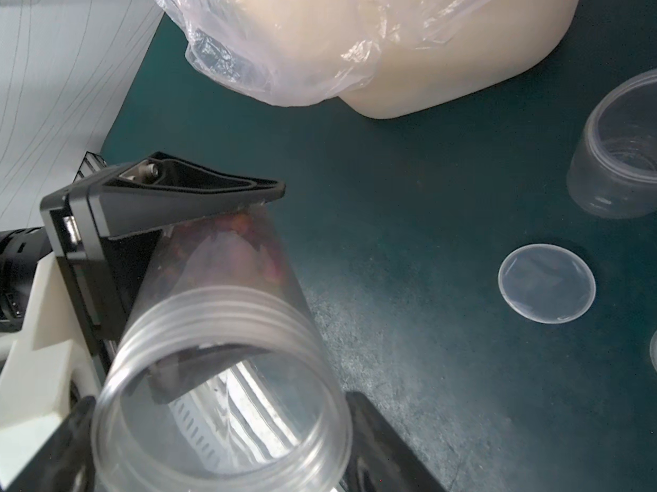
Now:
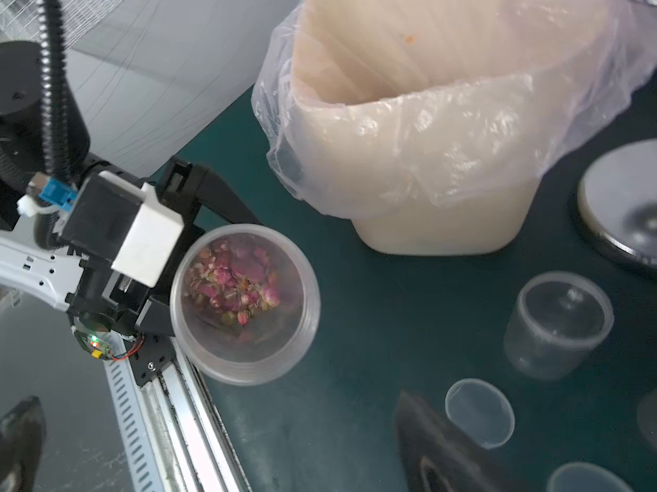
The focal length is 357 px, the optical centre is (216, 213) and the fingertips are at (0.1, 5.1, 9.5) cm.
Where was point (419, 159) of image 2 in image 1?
out of view
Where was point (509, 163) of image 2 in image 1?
out of view
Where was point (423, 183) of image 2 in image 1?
[402, 11]
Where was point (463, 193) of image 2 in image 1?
[471, 2]
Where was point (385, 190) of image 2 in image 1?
[347, 45]
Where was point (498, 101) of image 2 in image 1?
out of view
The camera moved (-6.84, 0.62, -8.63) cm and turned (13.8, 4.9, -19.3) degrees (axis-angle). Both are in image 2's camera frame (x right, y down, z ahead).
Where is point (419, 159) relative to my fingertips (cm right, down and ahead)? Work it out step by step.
In image 1: out of view, so can't triangulate
Estimated depth ~ 25.6 cm
Right of the camera ~ 14.5 cm
Down from the camera ~ -3.6 cm
From the fingertips = (right, down, depth) - fingertips = (14.5, -3.6, 25.6) - (0.1, 5.1, 9.5) = (14.4, -8.7, 16.1) cm
Between the fingers? no
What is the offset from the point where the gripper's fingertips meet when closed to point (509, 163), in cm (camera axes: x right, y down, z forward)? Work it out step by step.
In image 1: out of view, so can't triangulate
Estimated depth ~ 23.9 cm
Right of the camera ~ 19.6 cm
Down from the camera ~ -3.1 cm
From the fingertips = (right, down, depth) - fingertips = (19.6, -3.1, 23.9) - (0.1, 5.1, 9.5) = (19.5, -8.2, 14.4) cm
Between the fingers? no
